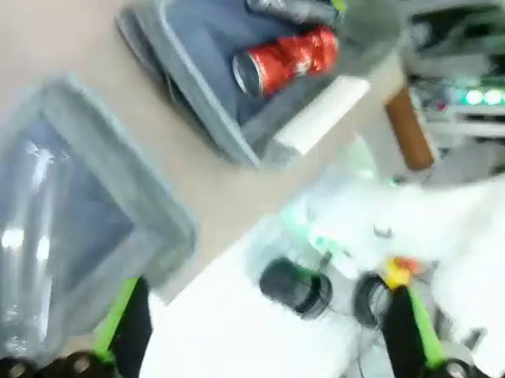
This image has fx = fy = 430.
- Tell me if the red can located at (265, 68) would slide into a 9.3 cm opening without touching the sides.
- Yes
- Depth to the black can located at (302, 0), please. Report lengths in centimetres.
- Around 47.1 cm.
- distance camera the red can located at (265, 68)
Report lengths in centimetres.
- That's 45.4 cm.
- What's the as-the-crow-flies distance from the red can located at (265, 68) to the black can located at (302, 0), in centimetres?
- The distance is about 10.3 cm.
